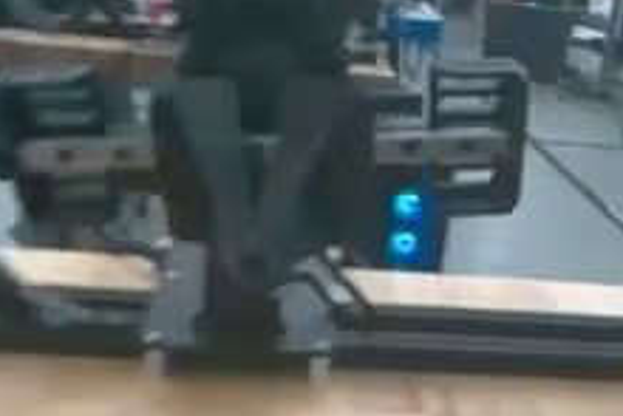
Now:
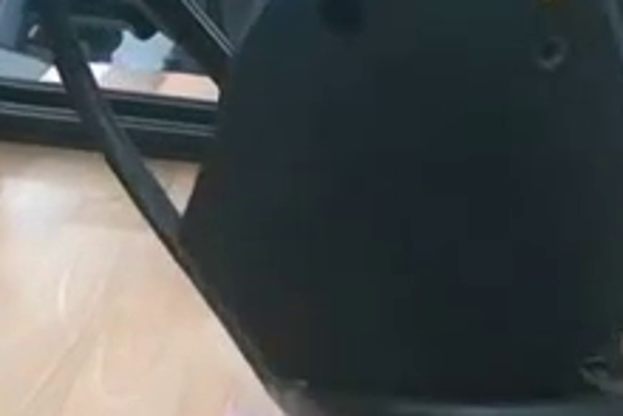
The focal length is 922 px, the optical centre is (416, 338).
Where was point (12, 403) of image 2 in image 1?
out of view
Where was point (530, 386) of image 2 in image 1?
out of view
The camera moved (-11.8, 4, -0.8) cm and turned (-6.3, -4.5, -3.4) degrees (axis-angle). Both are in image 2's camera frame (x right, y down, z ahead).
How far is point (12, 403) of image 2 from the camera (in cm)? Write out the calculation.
Match in image 1: out of view, so can't triangulate
Depth by eye ~ 38.2 cm
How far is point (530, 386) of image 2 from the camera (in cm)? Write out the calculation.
Match in image 1: out of view, so can't triangulate
Depth by eye ~ 12.6 cm
